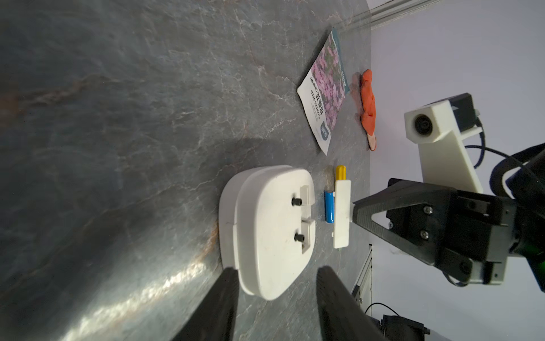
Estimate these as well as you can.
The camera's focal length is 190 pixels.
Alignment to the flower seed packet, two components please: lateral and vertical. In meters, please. right by 0.068 meters, up by 0.057 meters
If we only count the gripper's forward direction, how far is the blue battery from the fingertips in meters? approximately 0.193 meters
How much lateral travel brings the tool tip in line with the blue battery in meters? right by 0.085 meters
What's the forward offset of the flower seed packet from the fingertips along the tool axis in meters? approximately 0.228 meters
